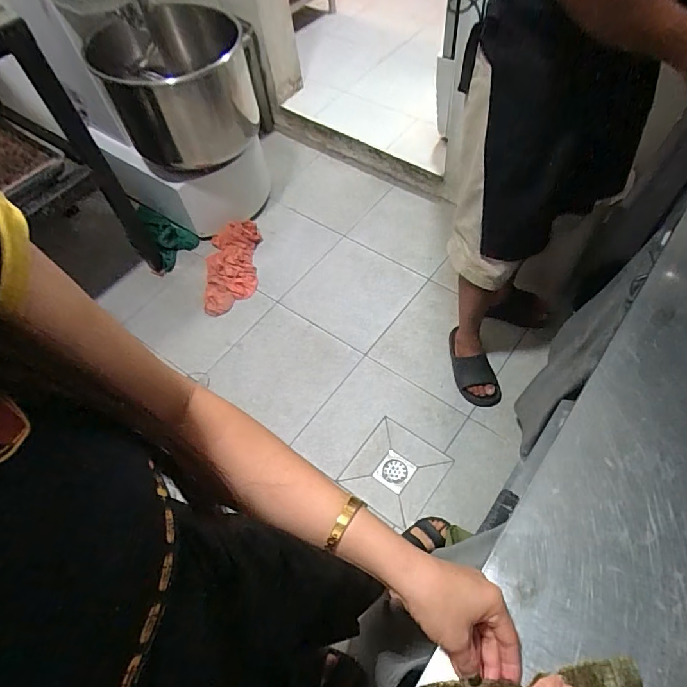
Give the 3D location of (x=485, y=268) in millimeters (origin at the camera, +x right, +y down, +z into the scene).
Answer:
(359, -185, 1113)

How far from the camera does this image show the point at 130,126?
1612 mm

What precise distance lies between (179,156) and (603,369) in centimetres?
157.2

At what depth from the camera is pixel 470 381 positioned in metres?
1.371

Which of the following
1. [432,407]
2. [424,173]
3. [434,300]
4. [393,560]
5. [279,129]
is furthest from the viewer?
[279,129]

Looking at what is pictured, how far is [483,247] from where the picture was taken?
1.085m

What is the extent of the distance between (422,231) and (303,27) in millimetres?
1480

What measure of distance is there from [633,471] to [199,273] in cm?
161.3

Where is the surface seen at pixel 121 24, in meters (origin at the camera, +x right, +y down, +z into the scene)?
(-0.678, -0.983, 1.552)

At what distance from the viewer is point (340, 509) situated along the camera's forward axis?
339 millimetres

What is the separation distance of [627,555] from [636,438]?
0.123 m

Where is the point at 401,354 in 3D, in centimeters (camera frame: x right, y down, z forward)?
(19.9, 4.0, 149.4)

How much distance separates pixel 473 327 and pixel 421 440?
37.4cm

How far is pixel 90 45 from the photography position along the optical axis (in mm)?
1517

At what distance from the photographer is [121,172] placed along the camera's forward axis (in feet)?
5.971

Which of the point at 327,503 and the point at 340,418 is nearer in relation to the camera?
the point at 327,503

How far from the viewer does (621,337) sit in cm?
50.9

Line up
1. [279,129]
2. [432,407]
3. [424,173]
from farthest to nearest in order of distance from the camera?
[279,129], [424,173], [432,407]

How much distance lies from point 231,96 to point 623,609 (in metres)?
1.842

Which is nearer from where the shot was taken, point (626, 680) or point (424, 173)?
point (626, 680)

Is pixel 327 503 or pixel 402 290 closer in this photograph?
pixel 327 503

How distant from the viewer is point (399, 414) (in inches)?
54.49

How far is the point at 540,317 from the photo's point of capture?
1.492 m
